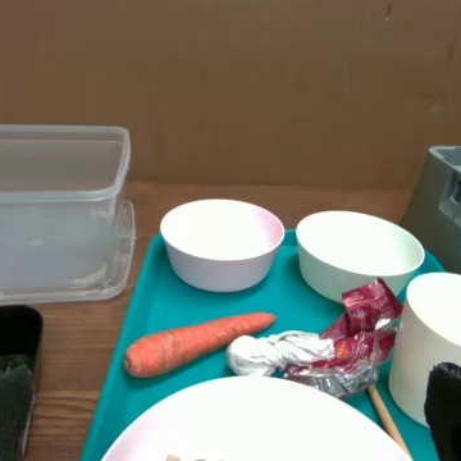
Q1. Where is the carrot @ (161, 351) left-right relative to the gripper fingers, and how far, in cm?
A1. 5 left

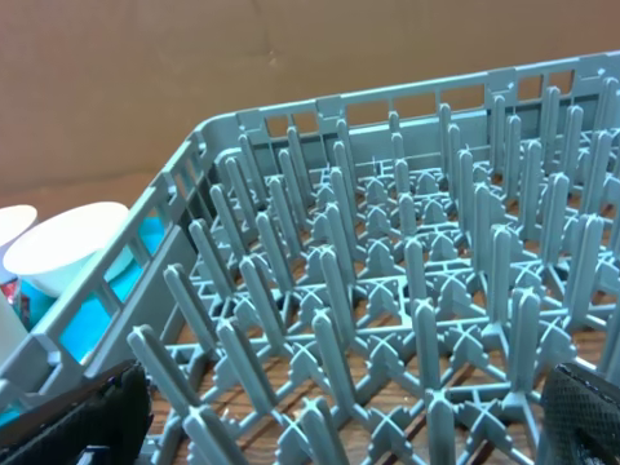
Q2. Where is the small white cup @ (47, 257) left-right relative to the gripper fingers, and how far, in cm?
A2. 29 left

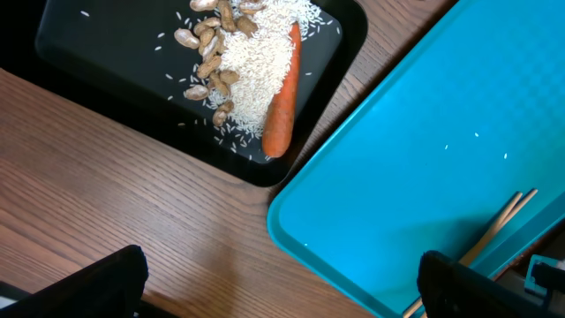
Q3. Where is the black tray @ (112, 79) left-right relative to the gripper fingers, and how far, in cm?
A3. 16 left

